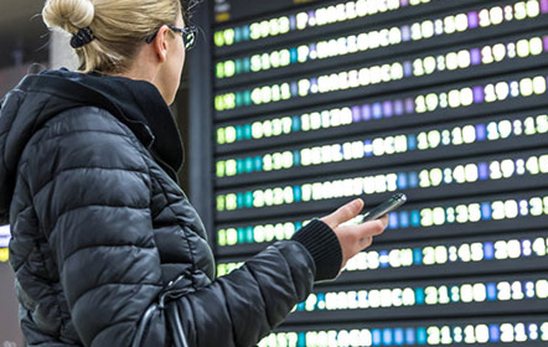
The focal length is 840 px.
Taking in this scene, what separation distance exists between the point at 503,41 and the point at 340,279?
1294mm

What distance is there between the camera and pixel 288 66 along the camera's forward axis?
4162 mm

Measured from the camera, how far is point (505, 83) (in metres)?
3.66

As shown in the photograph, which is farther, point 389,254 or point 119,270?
point 389,254

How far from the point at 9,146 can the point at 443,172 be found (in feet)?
8.62

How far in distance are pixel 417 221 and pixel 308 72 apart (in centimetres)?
91

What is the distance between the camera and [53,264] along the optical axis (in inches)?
54.2

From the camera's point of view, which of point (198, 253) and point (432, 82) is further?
point (432, 82)

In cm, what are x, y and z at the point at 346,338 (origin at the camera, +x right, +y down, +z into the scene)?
(33, 75, 383)

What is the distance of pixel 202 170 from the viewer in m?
4.28

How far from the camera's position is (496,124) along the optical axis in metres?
3.65

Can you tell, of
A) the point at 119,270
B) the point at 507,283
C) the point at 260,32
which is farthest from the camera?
the point at 260,32

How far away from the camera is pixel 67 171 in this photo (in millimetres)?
1311

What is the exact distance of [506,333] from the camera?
3.50m

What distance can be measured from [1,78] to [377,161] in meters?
2.70

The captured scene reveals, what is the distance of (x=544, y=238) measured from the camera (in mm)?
3495

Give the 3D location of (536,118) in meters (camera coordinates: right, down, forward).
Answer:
(1.11, -0.23, 3.57)

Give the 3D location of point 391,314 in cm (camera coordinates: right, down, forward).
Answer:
(52, 62, 375)

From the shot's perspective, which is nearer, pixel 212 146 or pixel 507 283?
pixel 507 283

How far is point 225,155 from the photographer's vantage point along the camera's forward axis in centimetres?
427

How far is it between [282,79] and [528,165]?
1277mm

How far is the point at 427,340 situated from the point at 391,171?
0.76m

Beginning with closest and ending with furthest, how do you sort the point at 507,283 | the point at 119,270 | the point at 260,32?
the point at 119,270 → the point at 507,283 → the point at 260,32
